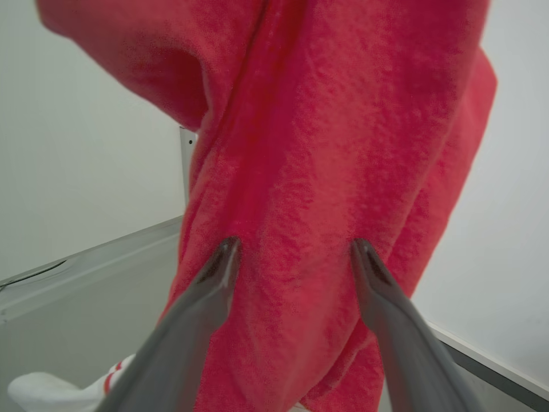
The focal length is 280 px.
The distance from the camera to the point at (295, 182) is 0.10 m.
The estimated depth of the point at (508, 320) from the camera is 0.52 m.
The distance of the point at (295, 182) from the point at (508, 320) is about 0.69 m.
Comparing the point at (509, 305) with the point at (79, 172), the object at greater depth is the point at (79, 172).
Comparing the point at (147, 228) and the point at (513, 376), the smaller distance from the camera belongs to the point at (513, 376).
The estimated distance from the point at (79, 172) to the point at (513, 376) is 1.06 m.
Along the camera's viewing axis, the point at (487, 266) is 0.53 m out.
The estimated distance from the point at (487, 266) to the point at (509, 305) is 0.09 m.
